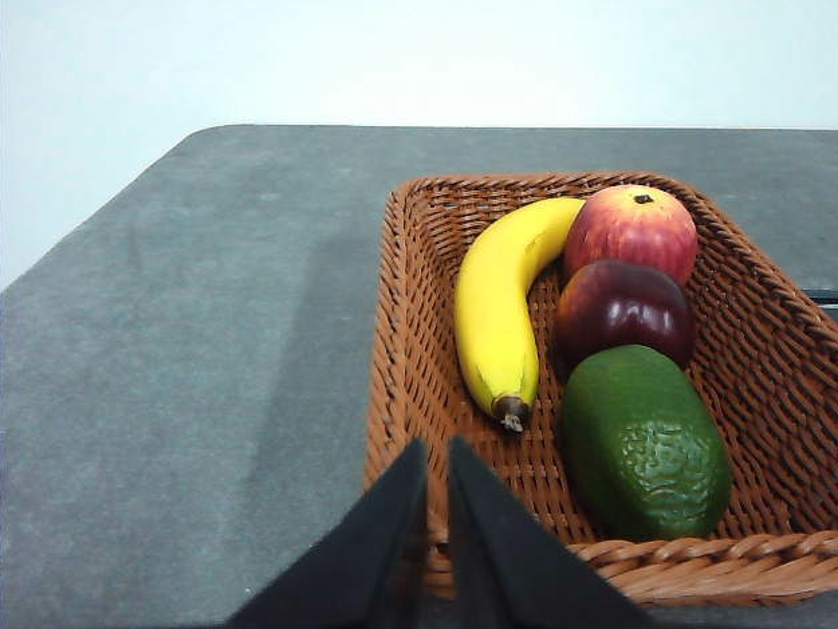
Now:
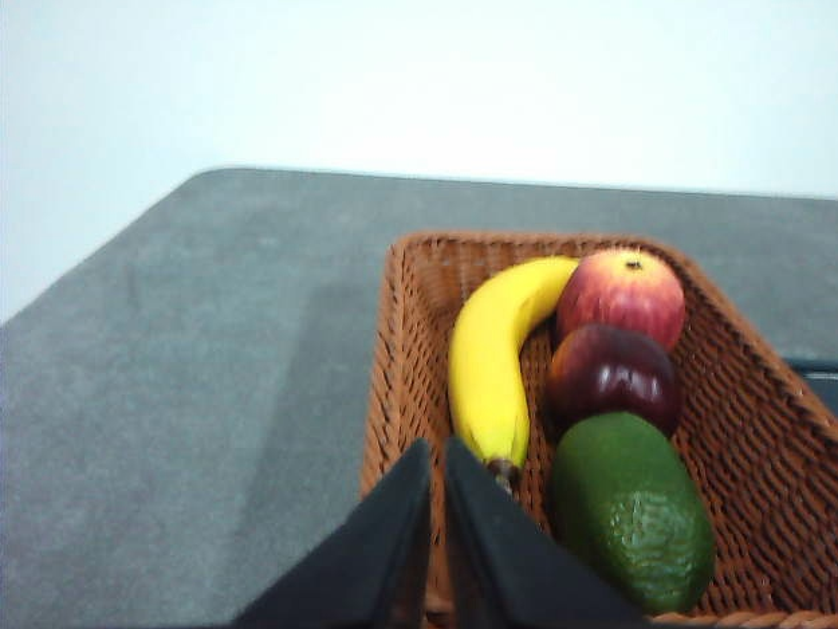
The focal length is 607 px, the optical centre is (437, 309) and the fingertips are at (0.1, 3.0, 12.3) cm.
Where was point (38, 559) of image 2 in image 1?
[52, 512]
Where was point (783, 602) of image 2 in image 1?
[801, 528]
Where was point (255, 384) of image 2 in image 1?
[261, 337]
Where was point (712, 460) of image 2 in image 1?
[727, 392]
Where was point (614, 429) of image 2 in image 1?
[626, 361]
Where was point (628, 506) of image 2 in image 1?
[640, 435]
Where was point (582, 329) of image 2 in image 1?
[591, 265]
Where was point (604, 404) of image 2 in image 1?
[614, 338]
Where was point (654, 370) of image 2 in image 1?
[666, 303]
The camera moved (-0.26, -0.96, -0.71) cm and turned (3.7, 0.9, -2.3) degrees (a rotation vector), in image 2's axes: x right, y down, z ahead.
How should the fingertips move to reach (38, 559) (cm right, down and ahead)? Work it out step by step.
In image 1: (52, 512)
Lens distortion: small
With the camera's turn undone = (52, 512) rotated by (-3.7, -0.9, 2.3) degrees = (20, 542)
Shift in x = 20 - 38 = -18 px
Pixels from centre = 20 - 437 = -417 px
Depth = (focal length × move right - pixels from centre × move ahead) / shift = (607 × (-0.26) - (-417) × (-0.71)) / (-18) = (-157.82 - 296.07) / (-18) = -453.89 / (-18) = 25.2 cm
Right of the camera = (x - centre x) × depth / focal length = (38 - 437) × 25.2 / 607 = -16.6 cm
Down from the camera = (y - centre y) × depth / focal length = (559 - 309) × 25.2 / 607 = 10.4 cm
Offset = (right, down, depth) - fingertips = (-16.6, 10.4, 25.2) - (0.1, 3.0, 12.3) = (-16.7, 7.4, 12.9) cm
Would the fingertips close on that exact spot? no
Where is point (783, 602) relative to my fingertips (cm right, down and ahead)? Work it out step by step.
In image 1: (801, 528)
Lens distortion: small
With the camera's turn undone = (801, 528) rotated by (-3.7, -0.9, 2.3) degrees = (788, 586)
Shift in y = 586 - 602 = -16 px
Pixels from centre = 586 - 309 = 277 px
Depth = (focal length × move down - pixels from centre × move ahead) / shift = (607 × (-0.96) - 277 × (-0.71)) / (-16) = (-582.72 - (-196.67)) / (-16) = -386.05 / (-16) = 24.1 cm
Right of the camera = (x - centre x) × depth / focal length = (783 - 437) × 24.1 / 607 = 13.7 cm
Down from the camera = (y - centre y) × depth / focal length = (602 - 309) × 24.1 / 607 = 11.6 cm
Offset = (right, down, depth) - fingertips = (13.7, 11.6, 24.1) - (0.1, 3.0, 12.3) = (13.6, 8.6, 11.8) cm
Would the fingertips close on that exact spot? no
